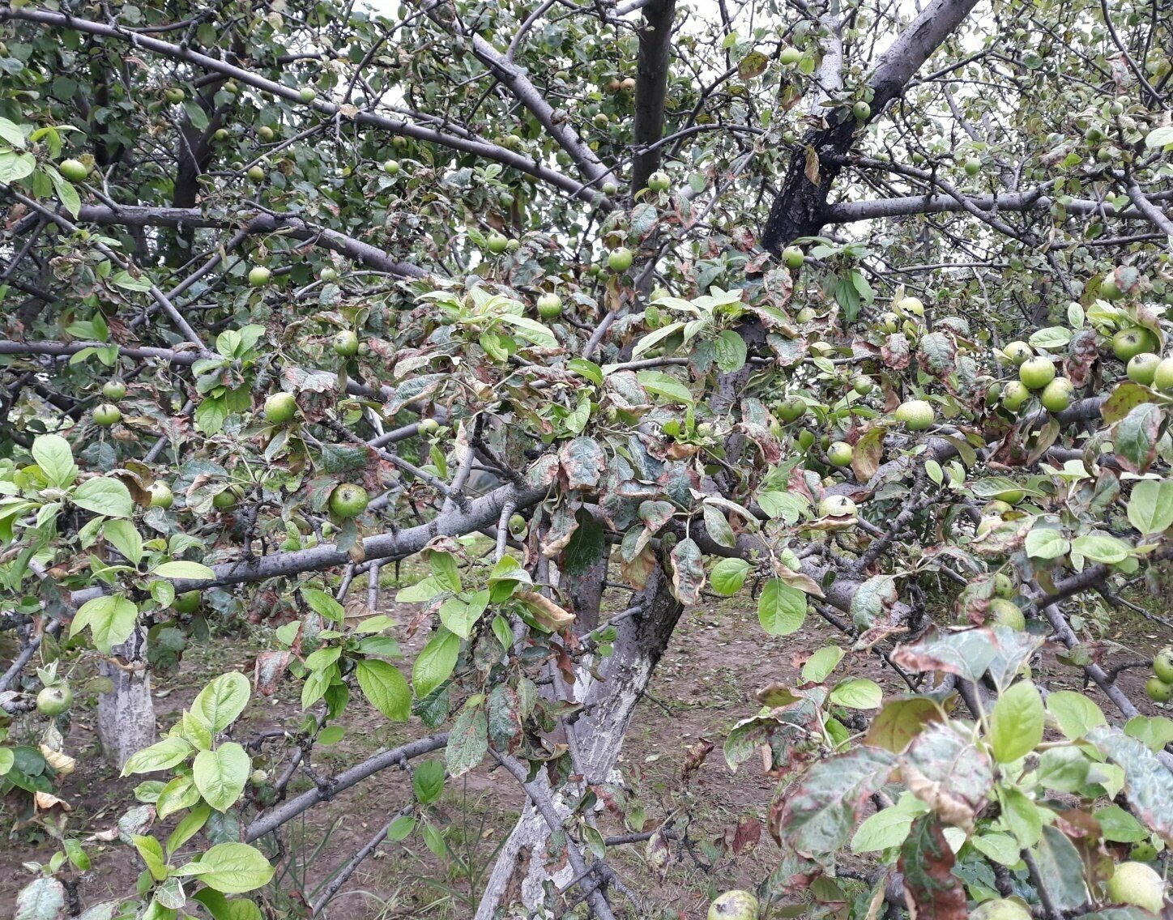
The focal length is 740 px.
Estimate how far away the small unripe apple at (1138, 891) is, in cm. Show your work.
Edge pixels: (1106, 887), (1164, 887)
Real span ≈ 6.0 cm
Span in pixels = 1164 - 1106 = 58 px
Distance = focal length · real span / span in pixels = 740 · 6.0 / 58 = 76.6 cm
